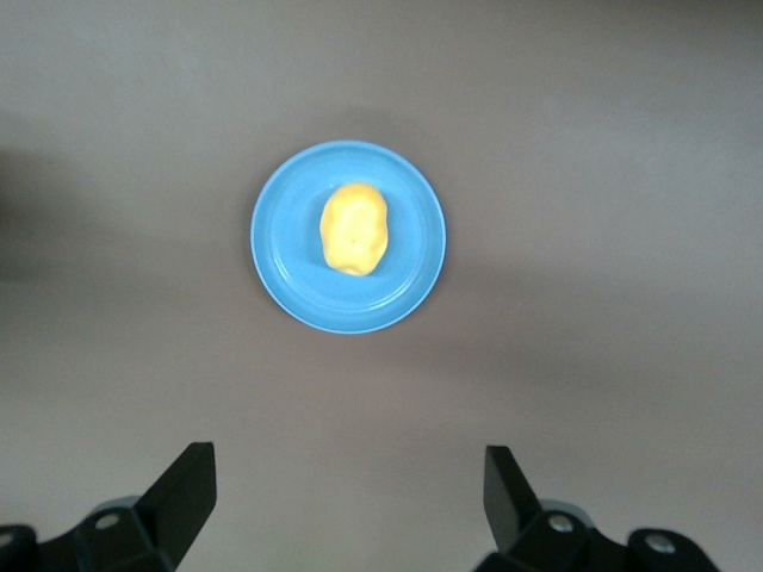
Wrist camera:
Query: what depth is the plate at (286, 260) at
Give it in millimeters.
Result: 489 mm
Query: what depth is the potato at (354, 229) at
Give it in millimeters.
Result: 438 mm
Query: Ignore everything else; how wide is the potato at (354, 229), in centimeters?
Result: 6.6 cm
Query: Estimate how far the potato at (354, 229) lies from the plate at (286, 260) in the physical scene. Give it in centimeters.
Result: 9.5 cm
